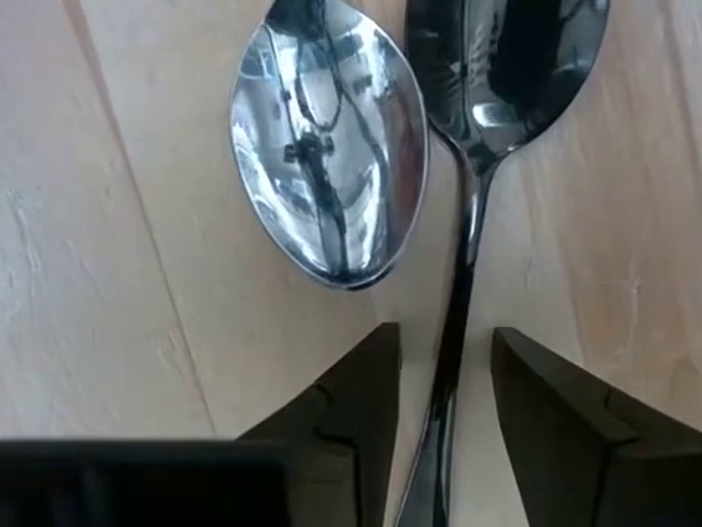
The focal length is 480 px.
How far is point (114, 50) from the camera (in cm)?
10.1
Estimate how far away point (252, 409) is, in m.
0.111
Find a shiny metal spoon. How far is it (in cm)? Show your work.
Pixel: (325, 102)
Edges: (233, 143), (426, 143)
Span in pixels = 426 − 233 = 193 px
Physical span ≈ 3.6 cm
Depth = focal length × physical span / span in pixels = 480 × 3.6 / 193 = 9.0 cm
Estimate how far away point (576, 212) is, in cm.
10.7
